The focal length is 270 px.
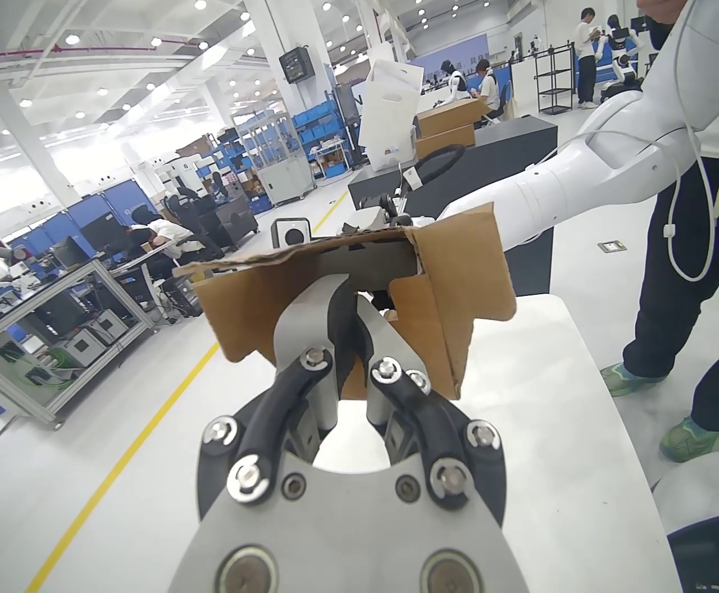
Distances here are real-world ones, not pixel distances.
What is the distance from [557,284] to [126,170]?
924.4cm

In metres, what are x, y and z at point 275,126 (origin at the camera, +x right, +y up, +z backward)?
(-1.585, 3.664, -5.521)

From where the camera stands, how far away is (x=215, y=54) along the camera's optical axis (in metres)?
6.17

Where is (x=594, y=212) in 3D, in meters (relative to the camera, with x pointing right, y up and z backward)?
(1.821, 0.658, -1.908)

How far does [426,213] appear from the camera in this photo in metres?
1.07

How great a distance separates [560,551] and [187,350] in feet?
8.48

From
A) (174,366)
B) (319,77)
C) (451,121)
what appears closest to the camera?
(451,121)

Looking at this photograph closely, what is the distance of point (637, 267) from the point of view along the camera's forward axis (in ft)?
4.49

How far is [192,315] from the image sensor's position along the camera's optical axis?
9.018 ft

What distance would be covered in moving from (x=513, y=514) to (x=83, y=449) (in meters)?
2.55

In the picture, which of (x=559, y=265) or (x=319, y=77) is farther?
(x=319, y=77)

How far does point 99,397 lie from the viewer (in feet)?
7.03

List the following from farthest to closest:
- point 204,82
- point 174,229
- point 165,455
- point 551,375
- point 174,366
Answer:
point 204,82 → point 174,229 → point 174,366 → point 165,455 → point 551,375

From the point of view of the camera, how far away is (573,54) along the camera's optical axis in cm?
447.9

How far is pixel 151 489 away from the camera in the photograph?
127.9 centimetres

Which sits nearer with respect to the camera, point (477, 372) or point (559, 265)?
point (477, 372)

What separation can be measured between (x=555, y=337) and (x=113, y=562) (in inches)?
73.74

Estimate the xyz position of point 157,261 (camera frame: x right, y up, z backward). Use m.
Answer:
(-2.077, 0.417, -2.805)

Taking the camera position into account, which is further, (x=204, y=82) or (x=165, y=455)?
(x=204, y=82)

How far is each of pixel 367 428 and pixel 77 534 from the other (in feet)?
6.11

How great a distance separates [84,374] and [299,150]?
557.9 cm

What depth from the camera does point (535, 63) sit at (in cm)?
509.6

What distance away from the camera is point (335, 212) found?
4085mm
